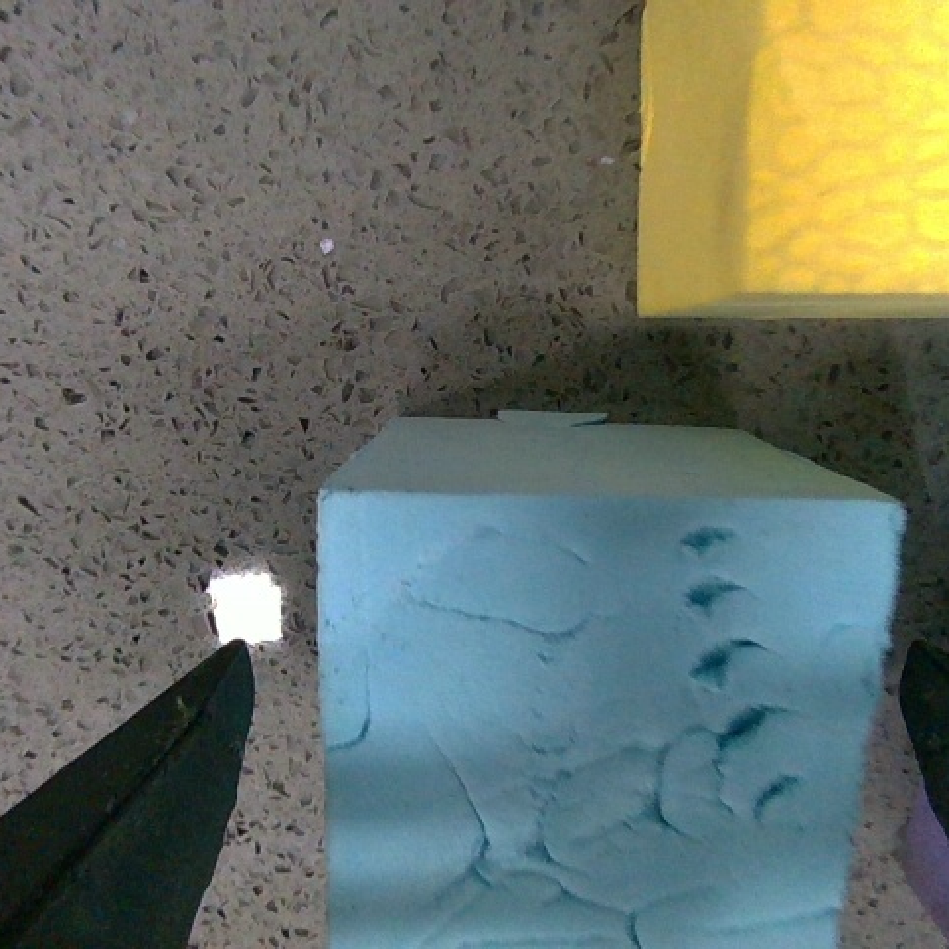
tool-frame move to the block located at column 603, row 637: 2 mm right / 19 mm up / 17 mm back.
